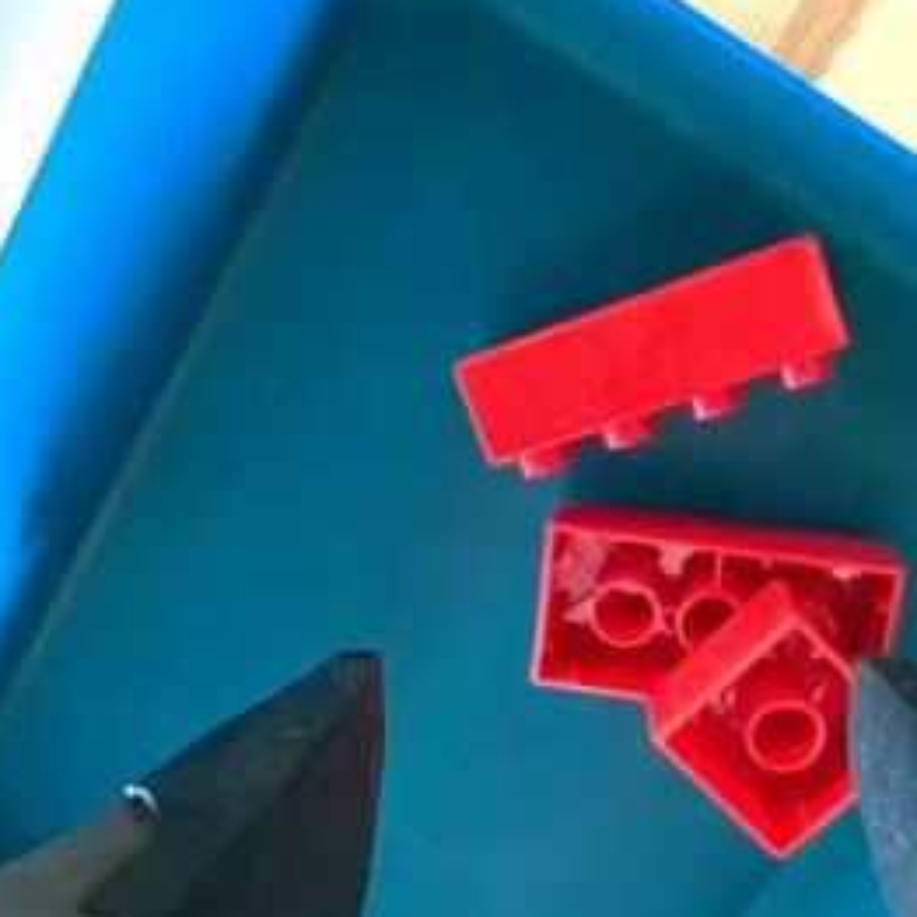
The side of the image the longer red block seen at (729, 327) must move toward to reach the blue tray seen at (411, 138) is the left.
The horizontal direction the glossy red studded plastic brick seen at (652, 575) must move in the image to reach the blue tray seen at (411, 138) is left.
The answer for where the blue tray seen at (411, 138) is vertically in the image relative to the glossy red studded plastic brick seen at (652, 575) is up.
